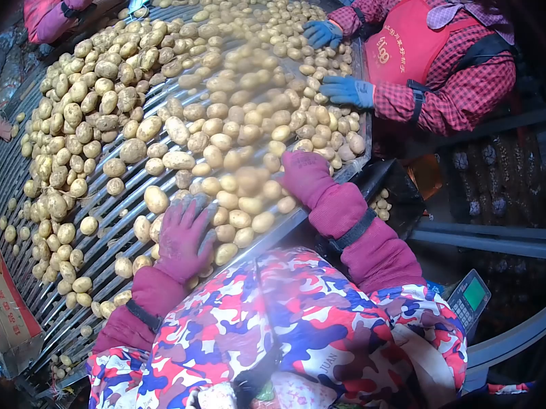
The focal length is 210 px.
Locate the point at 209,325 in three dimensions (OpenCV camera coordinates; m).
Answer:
(-0.063, 0.123, 0.180)

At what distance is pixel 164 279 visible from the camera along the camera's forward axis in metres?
0.31

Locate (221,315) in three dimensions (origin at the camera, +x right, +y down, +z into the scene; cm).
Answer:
(-5.4, 11.8, 19.6)

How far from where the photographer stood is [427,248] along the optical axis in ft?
3.14

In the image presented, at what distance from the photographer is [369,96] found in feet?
1.54

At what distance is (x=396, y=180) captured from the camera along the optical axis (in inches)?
29.25

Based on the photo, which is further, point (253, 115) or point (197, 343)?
point (253, 115)

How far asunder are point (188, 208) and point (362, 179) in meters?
0.51

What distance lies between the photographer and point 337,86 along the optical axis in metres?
0.49

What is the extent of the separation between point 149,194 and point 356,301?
397 millimetres

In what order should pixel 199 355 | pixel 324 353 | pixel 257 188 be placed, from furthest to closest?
pixel 257 188 → pixel 199 355 → pixel 324 353

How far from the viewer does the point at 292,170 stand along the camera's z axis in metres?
0.39

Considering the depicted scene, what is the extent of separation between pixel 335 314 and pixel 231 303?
0.386 feet

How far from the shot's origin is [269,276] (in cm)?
24.3

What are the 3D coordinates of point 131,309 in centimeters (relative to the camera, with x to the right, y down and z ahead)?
(-24.5, 18.4, 26.9)

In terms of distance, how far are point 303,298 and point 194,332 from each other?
11.7 centimetres

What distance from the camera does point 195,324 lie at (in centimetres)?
18.7

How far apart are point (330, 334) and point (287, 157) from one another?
33.6 cm

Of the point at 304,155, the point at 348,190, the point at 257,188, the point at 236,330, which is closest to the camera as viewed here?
the point at 236,330

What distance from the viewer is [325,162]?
0.39 metres

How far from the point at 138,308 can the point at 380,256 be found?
423mm

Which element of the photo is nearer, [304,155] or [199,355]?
[199,355]

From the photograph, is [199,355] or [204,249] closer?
[199,355]
